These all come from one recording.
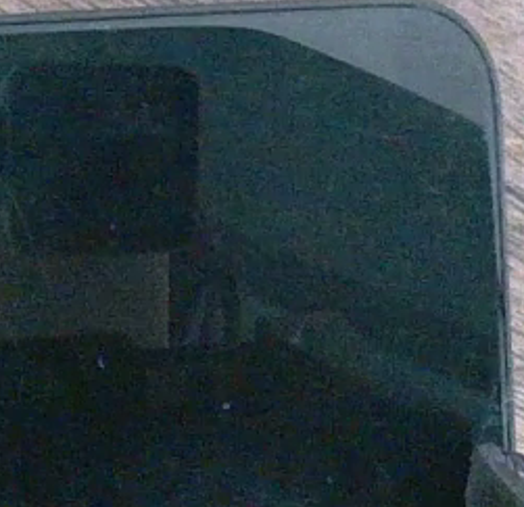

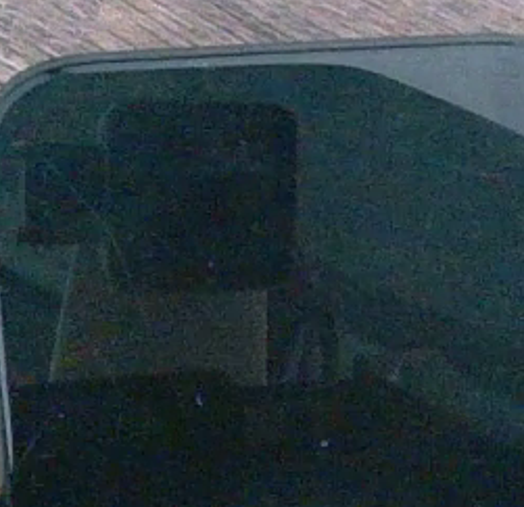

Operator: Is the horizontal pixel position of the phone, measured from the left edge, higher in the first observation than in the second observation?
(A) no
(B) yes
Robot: A
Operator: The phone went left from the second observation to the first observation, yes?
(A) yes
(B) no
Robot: A
